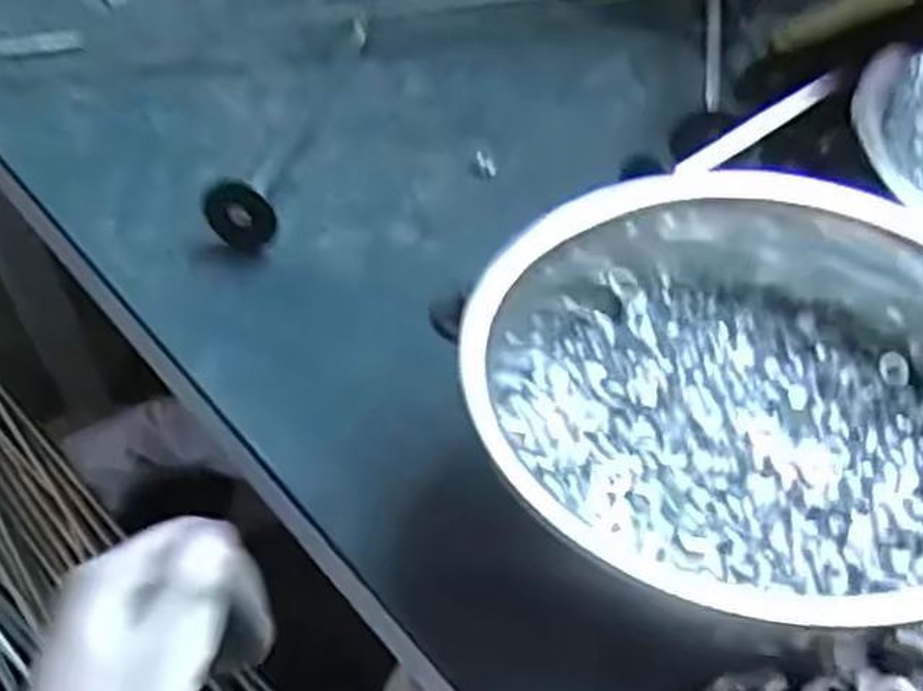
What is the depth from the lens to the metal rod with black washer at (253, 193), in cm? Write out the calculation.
Opposite edges: (357, 17), (240, 255)
True span across the line of sight ≈ 13.6 cm
Span in pixels = √((357 - 240)² + (255 - 17)²) = 265 px
Focal length ≈ 960 px
Distance = focal length · true span / span in pixels = 960 · 13.6 / 265 = 49.3 cm
